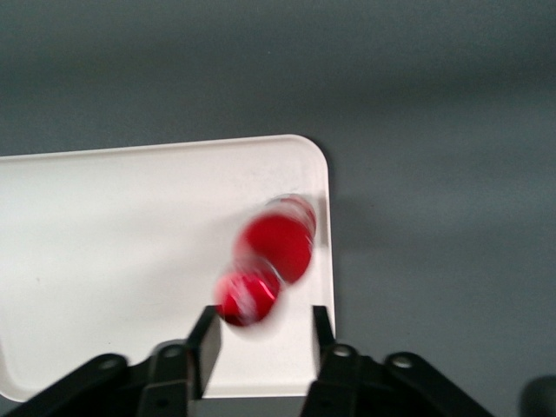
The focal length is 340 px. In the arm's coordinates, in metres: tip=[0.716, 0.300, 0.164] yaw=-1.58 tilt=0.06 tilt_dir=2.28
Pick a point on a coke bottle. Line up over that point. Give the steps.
Coke bottle: pixel (265, 261)
Where the gripper would land: (261, 321)
Offset right in the image ≈ 0.000 m
Offset up in the image ≈ 0.020 m
Image right, in the arm's axes = (cos(yaw), sin(yaw)) = (cos(-1.58), sin(-1.58)) = (-0.009, -1.000)
Image up, in the arm's axes = (-sin(yaw), cos(yaw)) = (1.000, -0.009)
Move = offset right × image right + offset up × image up = 0.000 × (-0.009, -1.000) + 0.020 × (1.000, -0.009) = (0.020, 0.000) m
Goal = tip + move = (0.716, 0.300) + (0.020, 0.000) = (0.736, 0.300) m
Distance to move = √(0.020² + 0.000²) = 0.02000 m
Lined up to begin with (within 0.02 m)? 0.02000 ≥ 0.02, so no
